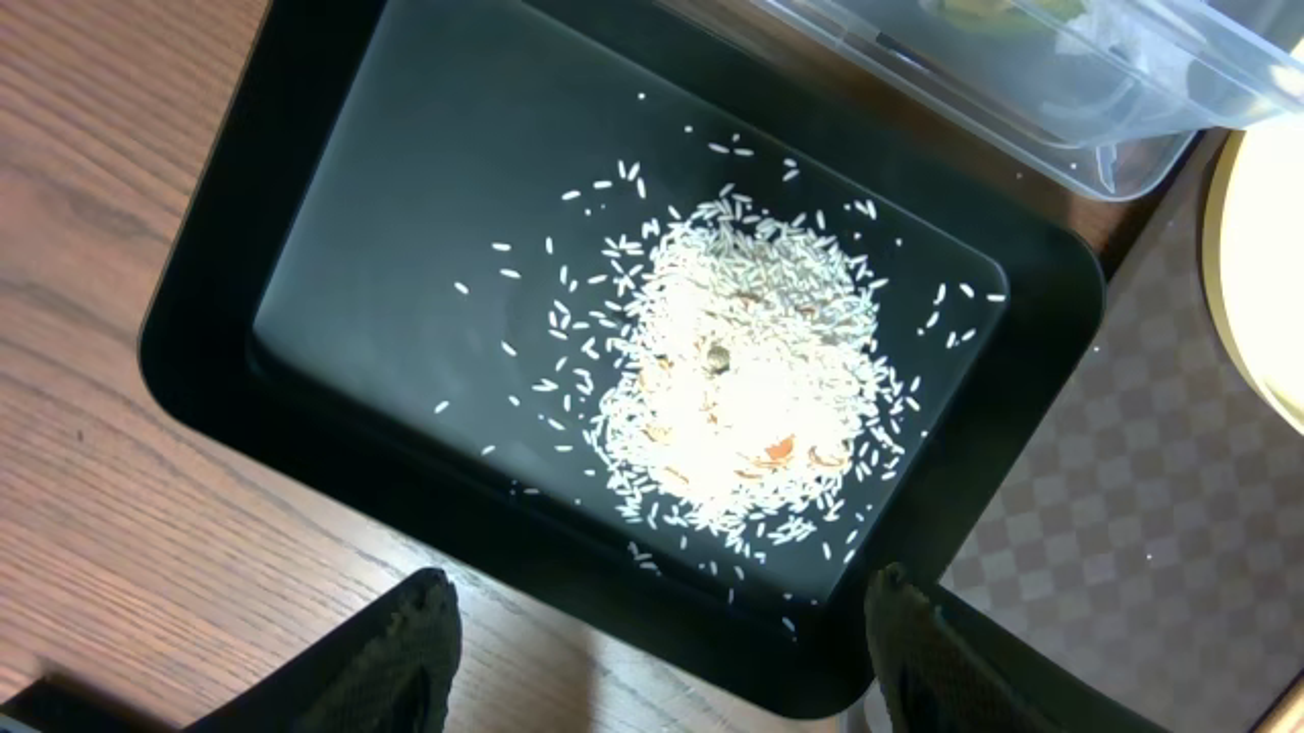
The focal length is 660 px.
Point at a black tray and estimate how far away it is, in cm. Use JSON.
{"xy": [314, 336], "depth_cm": 25.1}
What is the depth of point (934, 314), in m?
0.244
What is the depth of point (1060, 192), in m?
0.237
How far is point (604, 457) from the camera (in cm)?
25.5
